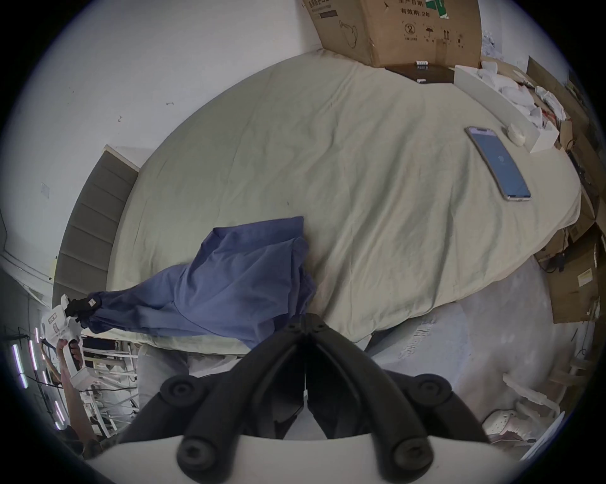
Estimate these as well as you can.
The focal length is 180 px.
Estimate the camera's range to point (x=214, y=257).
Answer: About 24 cm.
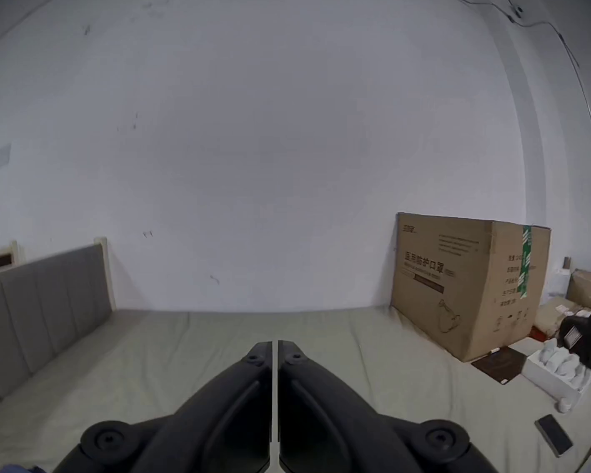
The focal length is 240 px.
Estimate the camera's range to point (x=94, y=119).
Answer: About 88 cm.
